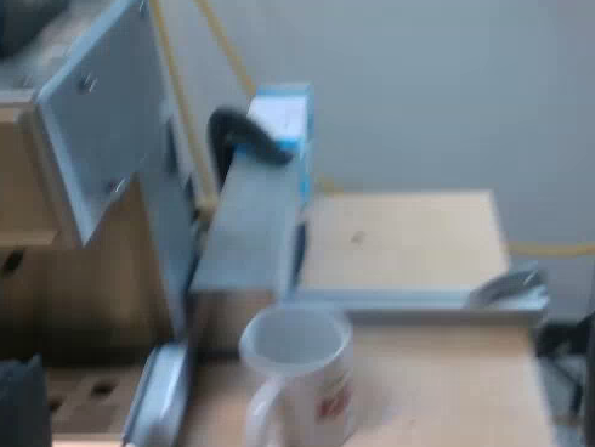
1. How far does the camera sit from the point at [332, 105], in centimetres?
approx. 128.1 cm
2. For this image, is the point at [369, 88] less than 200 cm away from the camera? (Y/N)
Y
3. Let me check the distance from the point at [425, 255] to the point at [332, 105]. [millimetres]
approx. 545 mm
